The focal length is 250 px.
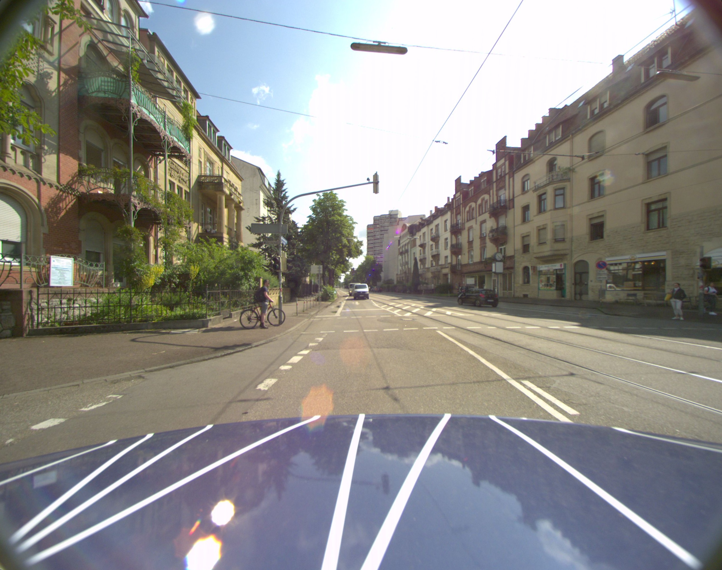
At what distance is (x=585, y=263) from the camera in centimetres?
2207

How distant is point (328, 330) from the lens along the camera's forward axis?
9843mm

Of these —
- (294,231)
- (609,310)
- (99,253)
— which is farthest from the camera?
(294,231)

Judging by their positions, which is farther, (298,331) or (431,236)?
(431,236)

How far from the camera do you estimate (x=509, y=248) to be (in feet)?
103

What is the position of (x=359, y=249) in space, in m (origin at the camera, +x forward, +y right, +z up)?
(51.38, -0.67, 7.68)

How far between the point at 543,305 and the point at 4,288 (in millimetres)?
29250

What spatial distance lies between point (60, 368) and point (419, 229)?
63687 mm

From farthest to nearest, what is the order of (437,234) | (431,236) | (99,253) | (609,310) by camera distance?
(431,236)
(437,234)
(609,310)
(99,253)

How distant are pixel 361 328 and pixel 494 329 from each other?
16.0 ft

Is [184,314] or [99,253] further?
[99,253]

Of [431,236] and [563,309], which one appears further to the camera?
[431,236]

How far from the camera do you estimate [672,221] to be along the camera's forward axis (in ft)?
53.1

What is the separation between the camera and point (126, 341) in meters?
7.39

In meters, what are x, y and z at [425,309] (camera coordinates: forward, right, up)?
(16.80, 4.20, -1.43)

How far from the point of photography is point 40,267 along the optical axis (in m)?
8.93

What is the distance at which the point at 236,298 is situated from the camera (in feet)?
44.1

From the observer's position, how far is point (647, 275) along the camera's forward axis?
21746 mm

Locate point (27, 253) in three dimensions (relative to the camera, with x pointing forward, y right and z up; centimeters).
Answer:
(871, -1150, 119)

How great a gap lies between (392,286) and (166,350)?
210 ft

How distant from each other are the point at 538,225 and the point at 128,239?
31376mm

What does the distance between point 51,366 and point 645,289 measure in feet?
95.7

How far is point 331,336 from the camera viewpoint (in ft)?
28.5
